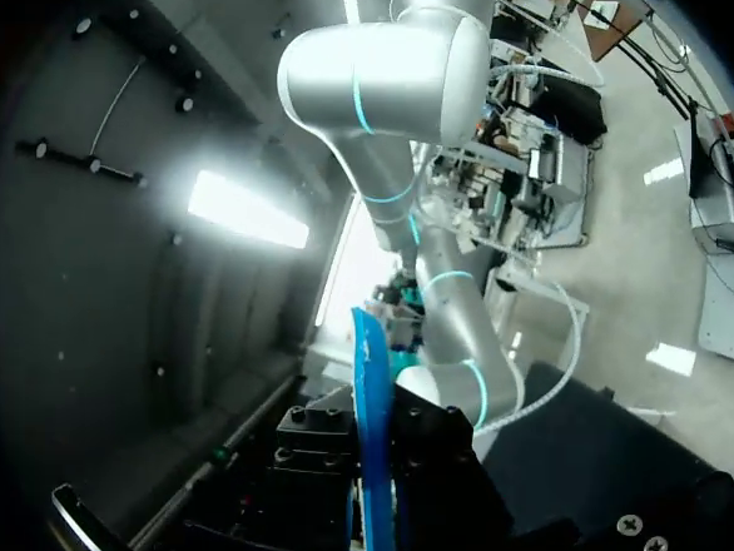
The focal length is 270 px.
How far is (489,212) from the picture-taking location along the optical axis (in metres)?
2.844

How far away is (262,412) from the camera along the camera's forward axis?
3976mm

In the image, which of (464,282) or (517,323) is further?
(517,323)

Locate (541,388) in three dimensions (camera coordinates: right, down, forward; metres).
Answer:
(0.399, 0.253, 0.468)

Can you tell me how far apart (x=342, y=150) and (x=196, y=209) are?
5.271 feet

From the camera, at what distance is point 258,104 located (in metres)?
1.912

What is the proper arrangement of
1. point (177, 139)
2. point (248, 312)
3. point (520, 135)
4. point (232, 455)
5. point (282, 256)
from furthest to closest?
point (282, 256), point (248, 312), point (232, 455), point (520, 135), point (177, 139)

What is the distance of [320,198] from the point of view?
14.023ft

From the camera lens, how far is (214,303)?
2984 millimetres

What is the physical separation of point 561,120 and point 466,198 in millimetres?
2294

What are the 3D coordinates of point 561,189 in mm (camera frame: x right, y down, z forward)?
(1256, -583, 1317)

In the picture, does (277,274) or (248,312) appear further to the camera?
(277,274)

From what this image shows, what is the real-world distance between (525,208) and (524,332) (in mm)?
1024

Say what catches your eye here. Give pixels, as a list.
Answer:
- insole (371, 410)

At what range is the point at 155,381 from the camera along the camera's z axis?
2.028m

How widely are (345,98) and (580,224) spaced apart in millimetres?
1758

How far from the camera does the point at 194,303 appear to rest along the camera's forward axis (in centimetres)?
256.3

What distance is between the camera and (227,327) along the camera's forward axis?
134.84 inches
